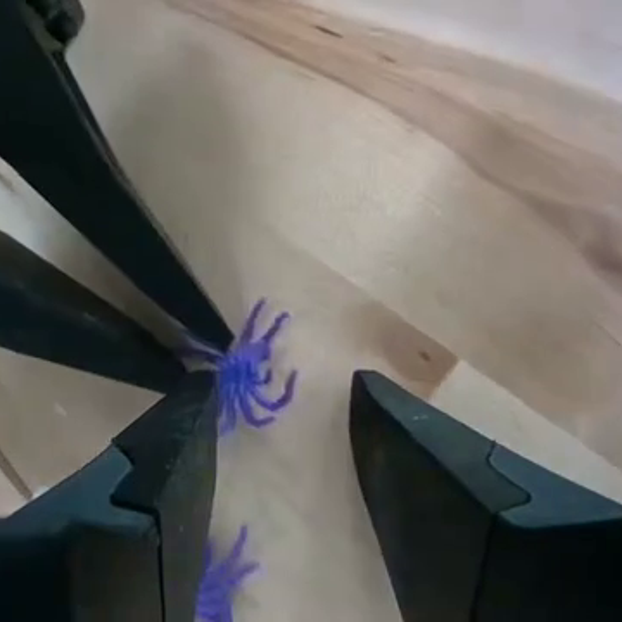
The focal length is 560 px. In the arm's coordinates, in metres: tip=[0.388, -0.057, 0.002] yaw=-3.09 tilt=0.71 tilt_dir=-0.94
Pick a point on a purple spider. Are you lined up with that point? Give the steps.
Purple spider: pixel (241, 377)
Spot straight below the gripper: (303, 405)
Error right in the picture ≈ -0.014 m
Error up in the picture ≈ 0.007 m
Picture right, in the arm's axes = (cos(yaw), sin(yaw)) = (cos(-3.09), sin(-3.09)) = (-0.999, -0.052)
Picture up, in the arm's axes = (-sin(yaw), cos(yaw)) = (0.052, -0.999)
Move = error right × picture right + error up × picture up = -0.014 × (-0.999, -0.052) + 0.007 × (0.052, -0.999) = (0.014, -0.006) m
Goal = tip + move = (0.388, -0.057) + (0.014, -0.006) = (0.402, -0.063) m
Length of the move = √(0.014² + (-0.006)²) = 0.015 m
Lined up (within 0.02 m)? 0.015 < 0.02, so yes
